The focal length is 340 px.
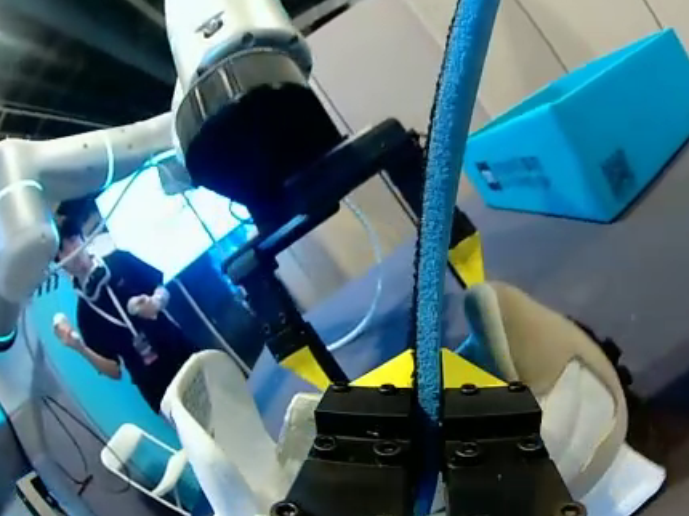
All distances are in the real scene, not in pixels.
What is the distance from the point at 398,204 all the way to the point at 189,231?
1.182m

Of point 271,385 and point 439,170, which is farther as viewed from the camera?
point 271,385

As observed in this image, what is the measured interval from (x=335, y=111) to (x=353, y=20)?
0.557 metres

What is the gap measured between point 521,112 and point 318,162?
60.0cm

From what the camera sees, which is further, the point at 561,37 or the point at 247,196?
the point at 561,37

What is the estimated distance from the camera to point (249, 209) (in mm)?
187

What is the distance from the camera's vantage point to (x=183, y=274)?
1759mm

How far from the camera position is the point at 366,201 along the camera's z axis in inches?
74.77

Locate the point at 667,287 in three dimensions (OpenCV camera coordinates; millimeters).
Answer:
(218, 28, 153)

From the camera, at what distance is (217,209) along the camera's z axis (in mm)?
1768

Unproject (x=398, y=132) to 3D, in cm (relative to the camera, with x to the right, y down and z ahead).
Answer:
(2.6, -6.4, 16.2)

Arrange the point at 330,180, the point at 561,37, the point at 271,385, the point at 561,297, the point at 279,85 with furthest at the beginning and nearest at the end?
the point at 561,37 > the point at 271,385 > the point at 561,297 > the point at 330,180 > the point at 279,85

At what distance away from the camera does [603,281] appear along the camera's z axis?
21.7 centimetres

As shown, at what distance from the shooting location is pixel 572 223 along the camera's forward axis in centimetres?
32.8

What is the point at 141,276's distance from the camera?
131.7 centimetres

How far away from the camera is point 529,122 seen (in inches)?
11.72

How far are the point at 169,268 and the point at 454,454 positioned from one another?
190.9 cm

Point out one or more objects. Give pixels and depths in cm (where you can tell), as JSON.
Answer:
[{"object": "shoe", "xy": [552, 378]}, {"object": "insole", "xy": [455, 122], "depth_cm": 6.3}]
